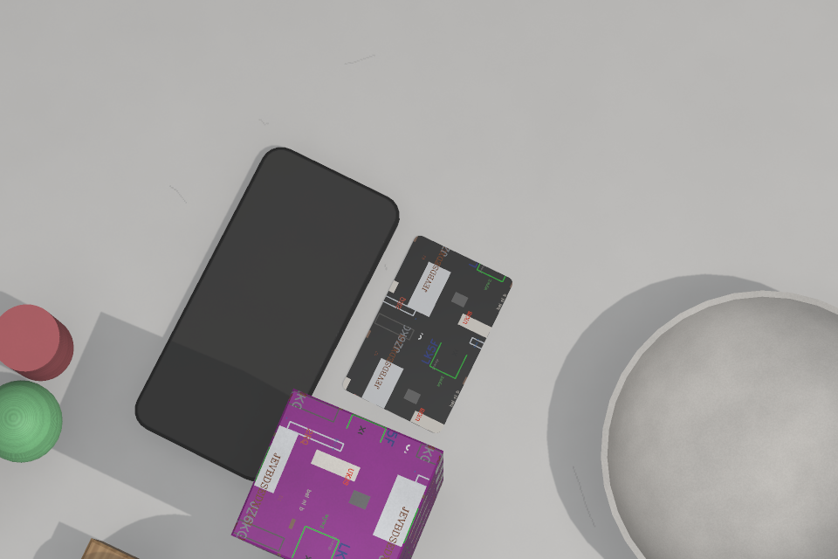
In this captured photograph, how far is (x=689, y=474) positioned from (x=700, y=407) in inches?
1.32

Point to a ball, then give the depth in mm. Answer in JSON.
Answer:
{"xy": [28, 421], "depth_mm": 1082}

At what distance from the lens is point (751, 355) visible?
1111 mm

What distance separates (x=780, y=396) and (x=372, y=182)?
22.9cm

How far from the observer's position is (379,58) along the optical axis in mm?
1147

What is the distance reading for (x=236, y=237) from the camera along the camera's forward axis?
1126 mm

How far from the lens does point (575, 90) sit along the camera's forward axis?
3.753ft

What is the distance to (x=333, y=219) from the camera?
1127mm

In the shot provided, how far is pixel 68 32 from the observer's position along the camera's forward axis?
1151 mm

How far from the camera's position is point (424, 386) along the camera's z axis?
3.677ft

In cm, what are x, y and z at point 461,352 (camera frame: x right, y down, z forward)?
(2.1, 3.6, 112.3)

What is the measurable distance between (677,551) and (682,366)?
90 millimetres

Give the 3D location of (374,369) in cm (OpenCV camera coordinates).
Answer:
(-2.2, 4.5, 112.2)

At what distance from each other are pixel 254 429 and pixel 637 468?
188 mm

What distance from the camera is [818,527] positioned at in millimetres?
1103

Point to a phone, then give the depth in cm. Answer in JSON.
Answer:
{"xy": [266, 309], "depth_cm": 112.0}
